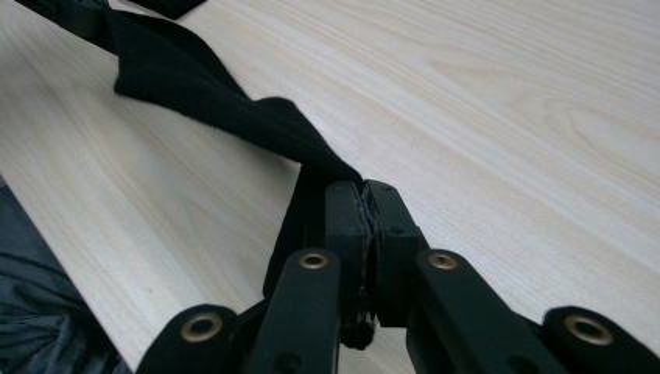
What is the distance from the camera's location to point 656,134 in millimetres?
193

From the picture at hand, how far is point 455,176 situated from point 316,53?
0.132m

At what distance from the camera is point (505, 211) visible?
0.175 meters

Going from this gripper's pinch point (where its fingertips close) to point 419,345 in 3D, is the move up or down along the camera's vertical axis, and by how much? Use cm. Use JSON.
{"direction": "down", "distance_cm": 2.6}

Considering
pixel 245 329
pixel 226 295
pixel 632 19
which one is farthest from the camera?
pixel 632 19

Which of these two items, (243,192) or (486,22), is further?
(486,22)

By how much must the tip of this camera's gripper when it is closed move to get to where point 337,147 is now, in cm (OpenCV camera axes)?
(-0.4, -3.0, 8.9)

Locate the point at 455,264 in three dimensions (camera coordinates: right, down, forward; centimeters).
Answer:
(2.6, 1.6, 7.1)

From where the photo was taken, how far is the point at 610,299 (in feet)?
0.498

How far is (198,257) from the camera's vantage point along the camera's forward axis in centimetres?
17.1

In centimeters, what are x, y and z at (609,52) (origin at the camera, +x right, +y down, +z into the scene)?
(19.1, -9.1, 22.9)

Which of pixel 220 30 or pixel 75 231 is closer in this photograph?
pixel 75 231

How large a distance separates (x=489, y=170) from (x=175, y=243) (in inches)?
6.86

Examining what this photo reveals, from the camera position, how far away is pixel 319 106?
0.217 metres

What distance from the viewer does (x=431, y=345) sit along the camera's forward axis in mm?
66

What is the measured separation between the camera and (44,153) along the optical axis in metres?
0.211

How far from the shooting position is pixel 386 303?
0.076 m

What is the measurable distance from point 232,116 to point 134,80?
0.093 meters

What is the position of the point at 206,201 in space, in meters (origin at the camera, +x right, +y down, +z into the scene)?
(-0.068, 0.008, 0.187)

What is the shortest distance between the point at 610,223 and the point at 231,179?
0.201 m

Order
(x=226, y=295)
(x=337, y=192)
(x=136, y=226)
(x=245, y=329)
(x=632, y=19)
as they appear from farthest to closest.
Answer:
(x=632, y=19), (x=136, y=226), (x=226, y=295), (x=337, y=192), (x=245, y=329)

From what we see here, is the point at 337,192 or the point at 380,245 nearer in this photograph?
the point at 380,245

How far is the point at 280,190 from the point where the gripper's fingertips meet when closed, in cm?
8.4

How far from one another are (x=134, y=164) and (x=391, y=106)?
6.35 inches

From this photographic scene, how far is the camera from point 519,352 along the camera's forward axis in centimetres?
4.8

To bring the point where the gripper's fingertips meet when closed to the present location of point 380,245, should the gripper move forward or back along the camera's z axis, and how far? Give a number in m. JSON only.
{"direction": "back", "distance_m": 0.035}

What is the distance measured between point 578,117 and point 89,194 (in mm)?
292
